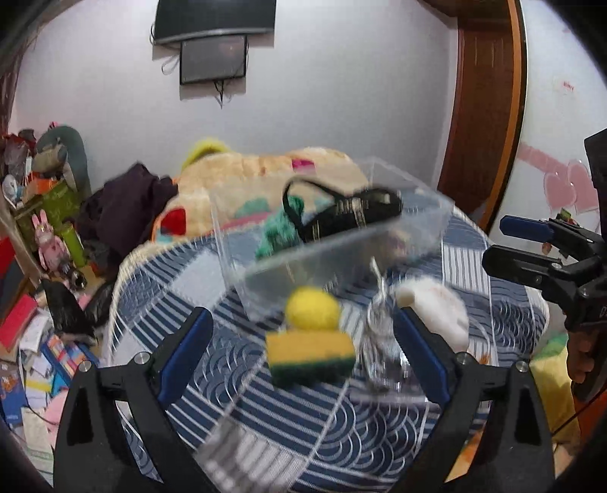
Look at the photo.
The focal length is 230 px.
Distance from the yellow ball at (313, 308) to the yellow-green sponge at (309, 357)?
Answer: ~40 mm
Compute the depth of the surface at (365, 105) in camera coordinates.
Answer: ~1509 mm
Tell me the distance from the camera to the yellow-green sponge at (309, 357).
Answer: ~151 mm
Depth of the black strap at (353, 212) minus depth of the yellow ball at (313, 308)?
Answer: ~27 mm
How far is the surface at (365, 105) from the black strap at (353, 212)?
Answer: ~1723 mm
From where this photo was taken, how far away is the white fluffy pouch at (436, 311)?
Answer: ~136 mm
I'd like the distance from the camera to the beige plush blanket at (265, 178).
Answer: ~297 mm
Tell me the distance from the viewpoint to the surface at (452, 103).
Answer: ~1628 mm
